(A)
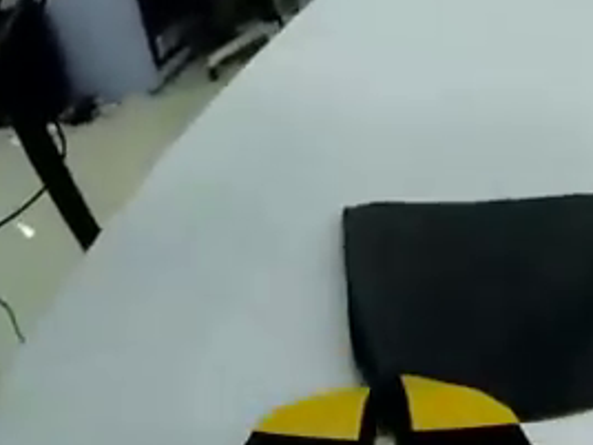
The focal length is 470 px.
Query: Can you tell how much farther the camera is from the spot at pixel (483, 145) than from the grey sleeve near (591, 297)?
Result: around 7.2 cm
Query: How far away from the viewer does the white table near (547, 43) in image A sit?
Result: around 27.1 cm
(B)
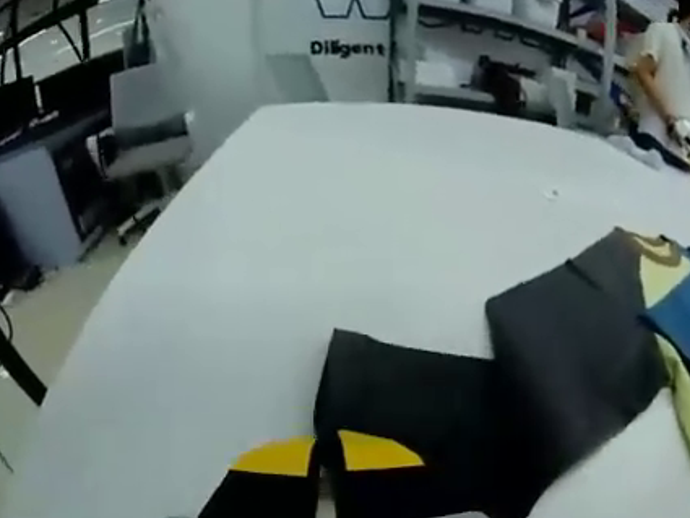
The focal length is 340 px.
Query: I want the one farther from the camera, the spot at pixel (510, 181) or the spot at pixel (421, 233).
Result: the spot at pixel (510, 181)
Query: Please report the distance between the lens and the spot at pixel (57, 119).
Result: around 158.0 cm
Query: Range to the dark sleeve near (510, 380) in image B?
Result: around 16.3 cm
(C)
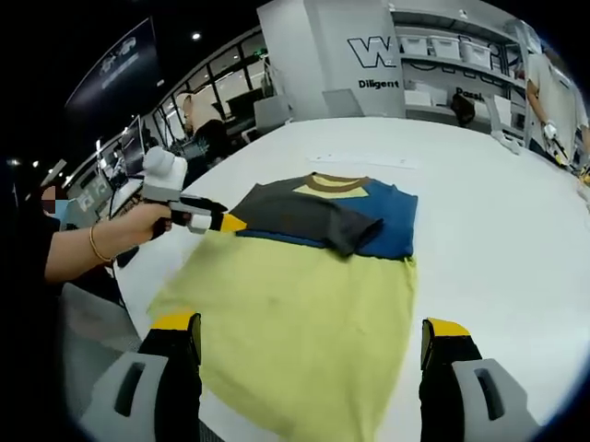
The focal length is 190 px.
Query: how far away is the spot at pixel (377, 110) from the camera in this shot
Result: around 208.2 cm
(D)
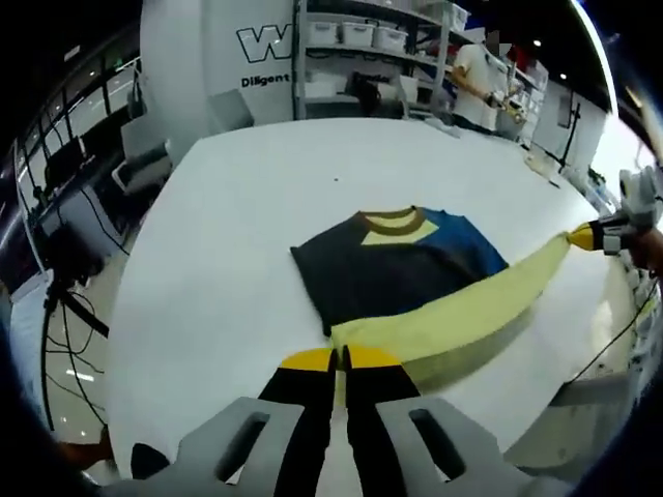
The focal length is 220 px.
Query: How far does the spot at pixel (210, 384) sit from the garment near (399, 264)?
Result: around 30.0 cm
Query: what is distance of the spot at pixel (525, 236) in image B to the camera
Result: around 30.0 cm
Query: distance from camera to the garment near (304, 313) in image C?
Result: around 20.3 cm
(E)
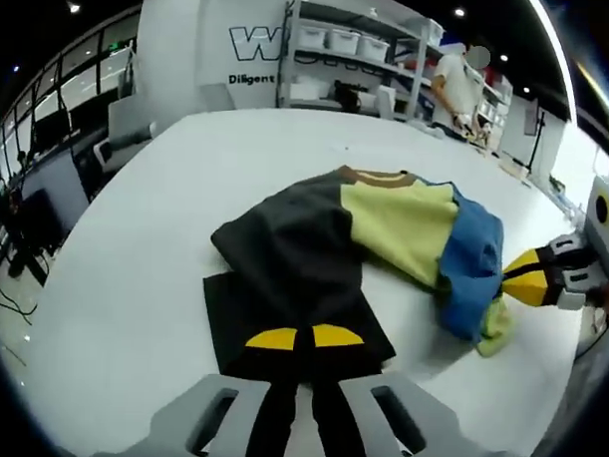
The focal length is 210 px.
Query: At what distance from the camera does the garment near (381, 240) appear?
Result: around 16.7 cm
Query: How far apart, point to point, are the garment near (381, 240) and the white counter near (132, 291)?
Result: around 21.4 cm
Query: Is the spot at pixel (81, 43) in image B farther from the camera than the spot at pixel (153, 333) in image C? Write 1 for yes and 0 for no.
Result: 1
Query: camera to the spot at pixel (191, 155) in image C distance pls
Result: around 226.0 cm
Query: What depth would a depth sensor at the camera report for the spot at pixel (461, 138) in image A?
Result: around 20.9 cm
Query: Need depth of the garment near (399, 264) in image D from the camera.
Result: around 31.3 cm
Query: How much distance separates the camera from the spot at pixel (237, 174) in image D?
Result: around 50.9 cm
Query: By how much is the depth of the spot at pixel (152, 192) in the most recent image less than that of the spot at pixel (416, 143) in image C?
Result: 26.7 cm
